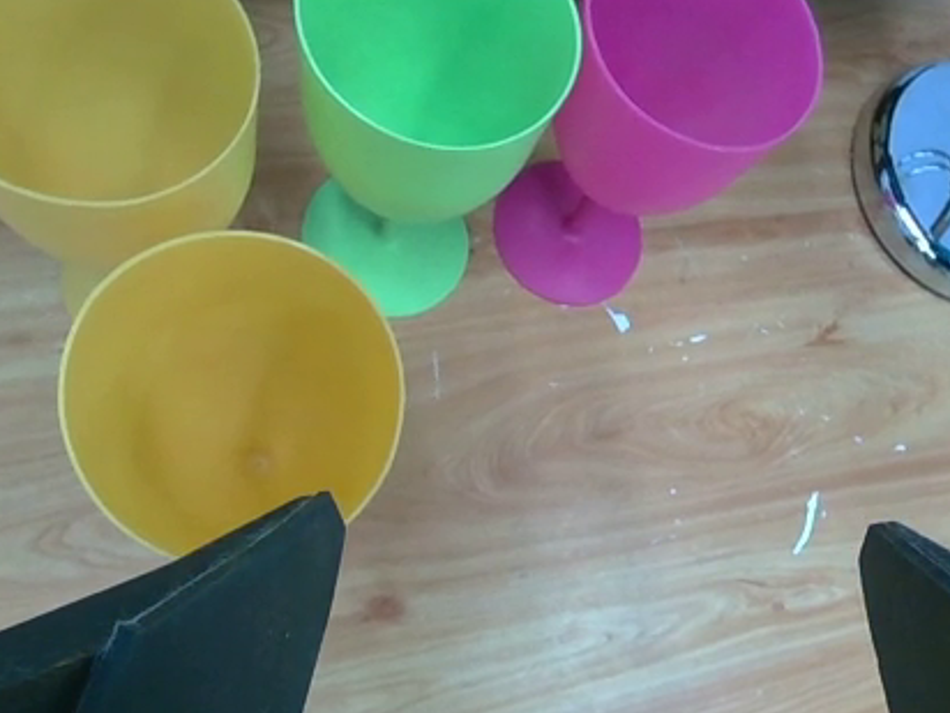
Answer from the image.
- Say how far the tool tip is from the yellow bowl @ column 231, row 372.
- About 18.8 centimetres
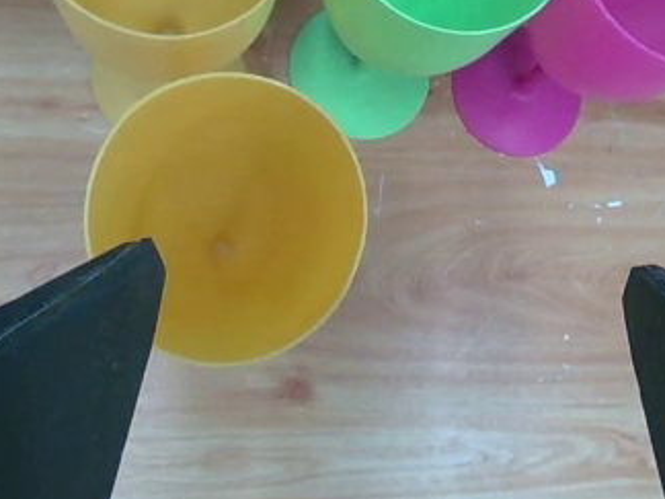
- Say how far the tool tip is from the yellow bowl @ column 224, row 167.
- About 16.2 centimetres
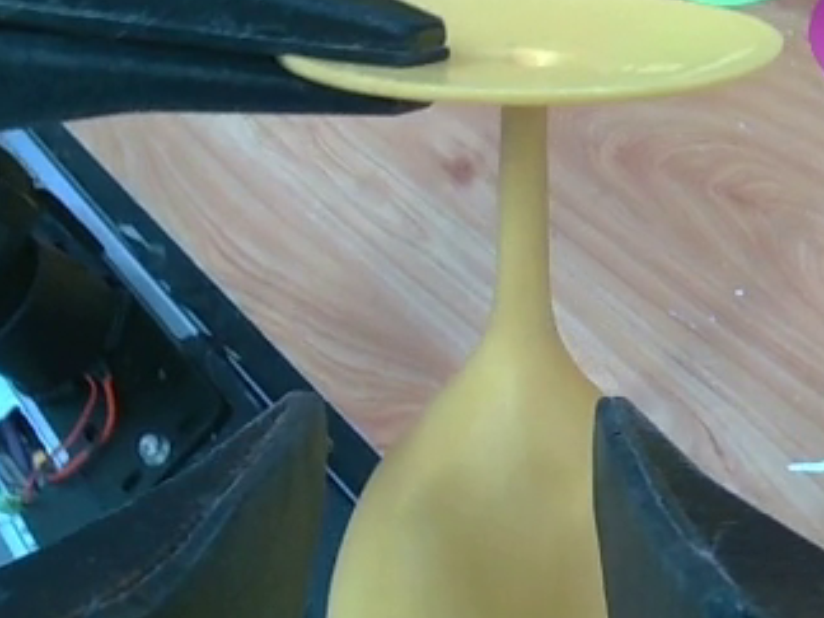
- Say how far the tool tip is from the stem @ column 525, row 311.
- About 2.3 centimetres
